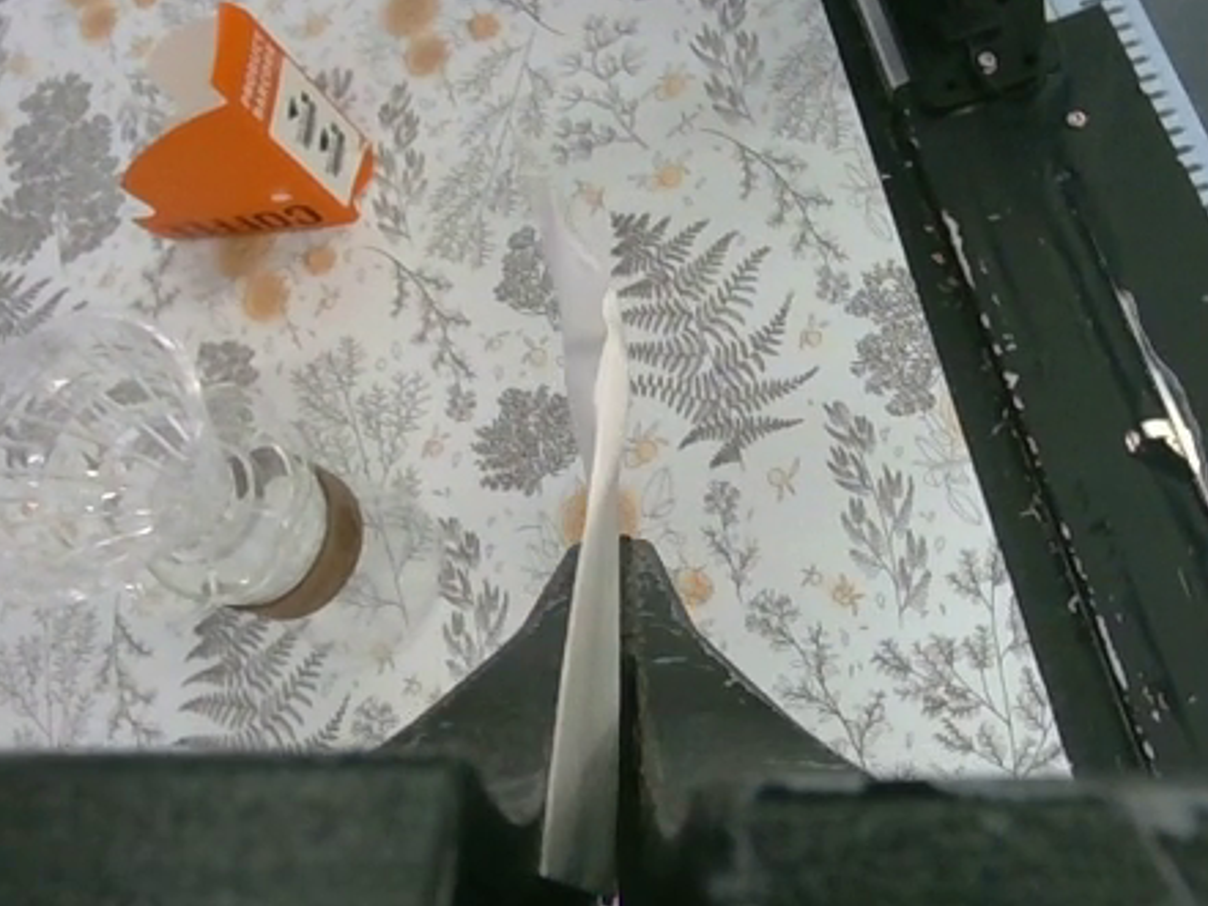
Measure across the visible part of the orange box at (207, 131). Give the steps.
Real size ≈ 11.8 cm
Edge pixels: (149, 69), (298, 229)
Size in pixels = √((298 - 149)² + (229 - 69)²) = 219 px
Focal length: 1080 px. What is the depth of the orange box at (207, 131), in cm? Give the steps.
Distance = focal length × real size / size in pixels = 1080 × 11.8 / 219 = 58.2 cm
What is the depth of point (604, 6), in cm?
63.0
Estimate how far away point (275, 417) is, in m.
0.60
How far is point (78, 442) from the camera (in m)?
0.38
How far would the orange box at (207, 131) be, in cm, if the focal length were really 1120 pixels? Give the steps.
Distance = focal length × real size / size in pixels = 1120 × 11.8 / 219 = 60.3 cm
